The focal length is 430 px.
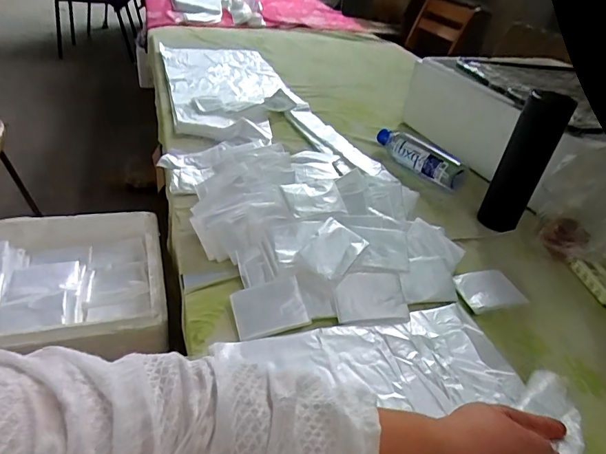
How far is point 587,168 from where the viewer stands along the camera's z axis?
65.4 cm

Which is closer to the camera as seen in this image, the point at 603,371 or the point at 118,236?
the point at 603,371

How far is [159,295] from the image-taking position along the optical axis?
610 millimetres

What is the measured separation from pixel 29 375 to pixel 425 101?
0.976 metres

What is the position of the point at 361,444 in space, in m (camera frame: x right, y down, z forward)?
(0.038, 0.141, 0.279)

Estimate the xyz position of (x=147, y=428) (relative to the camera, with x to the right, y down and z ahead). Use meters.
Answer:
(-0.081, 0.105, 0.223)

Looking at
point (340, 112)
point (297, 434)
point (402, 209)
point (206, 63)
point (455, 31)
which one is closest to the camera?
point (297, 434)

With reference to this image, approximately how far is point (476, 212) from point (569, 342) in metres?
0.277

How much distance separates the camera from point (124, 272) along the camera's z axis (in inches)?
27.50

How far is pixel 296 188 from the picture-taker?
0.629 meters

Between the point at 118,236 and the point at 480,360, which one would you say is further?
the point at 118,236

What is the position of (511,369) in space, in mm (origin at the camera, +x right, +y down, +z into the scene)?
(232, 159, 478)

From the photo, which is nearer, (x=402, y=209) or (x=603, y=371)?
(x=603, y=371)

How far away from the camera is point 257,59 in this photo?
1359mm

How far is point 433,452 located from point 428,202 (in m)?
0.525

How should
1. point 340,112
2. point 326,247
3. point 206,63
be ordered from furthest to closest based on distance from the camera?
point 206,63 → point 340,112 → point 326,247

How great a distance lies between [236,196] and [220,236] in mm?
67

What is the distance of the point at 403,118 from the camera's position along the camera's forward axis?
3.583 ft

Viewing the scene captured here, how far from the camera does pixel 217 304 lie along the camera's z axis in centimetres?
52.8

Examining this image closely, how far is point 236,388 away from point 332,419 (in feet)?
0.228

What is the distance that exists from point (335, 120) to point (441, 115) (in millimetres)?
259

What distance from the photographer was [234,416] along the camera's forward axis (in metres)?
0.255

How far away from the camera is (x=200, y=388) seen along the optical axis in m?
0.261
